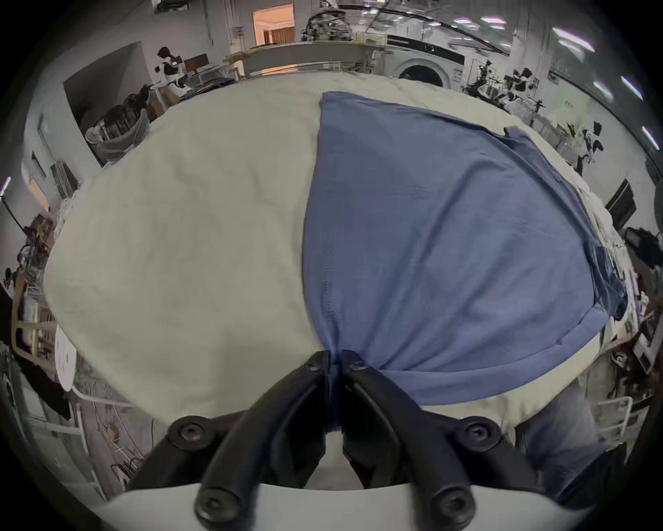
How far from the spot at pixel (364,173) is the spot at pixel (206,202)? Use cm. About 16.3 cm, straight-line.
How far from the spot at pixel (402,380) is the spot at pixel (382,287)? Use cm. About 7.4 cm, straight-line.
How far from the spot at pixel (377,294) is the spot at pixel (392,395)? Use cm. About 8.0 cm, straight-line.
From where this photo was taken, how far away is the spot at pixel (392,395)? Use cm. About 6.7 cm.
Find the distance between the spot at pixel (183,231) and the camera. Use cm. The camera is 15.0 cm from the spot at pixel (183,231).
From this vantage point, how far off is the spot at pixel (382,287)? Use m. The depth is 0.142 m.
